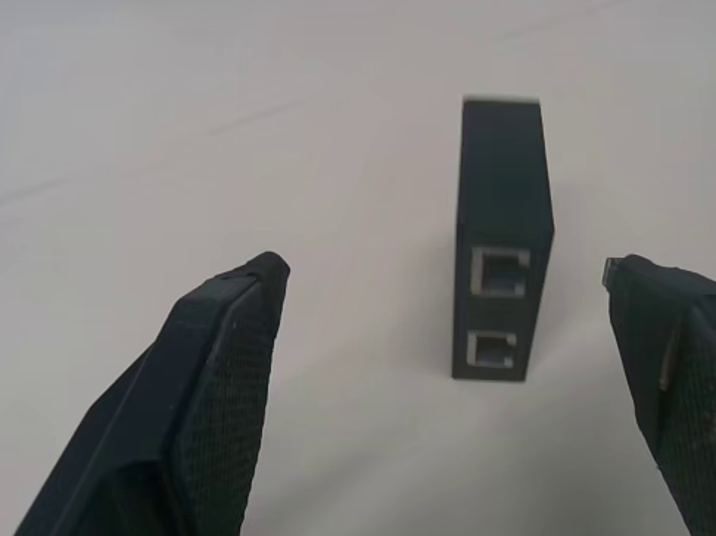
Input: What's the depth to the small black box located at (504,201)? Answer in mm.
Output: 115
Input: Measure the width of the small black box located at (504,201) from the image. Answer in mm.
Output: 18
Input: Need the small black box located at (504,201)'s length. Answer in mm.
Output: 65
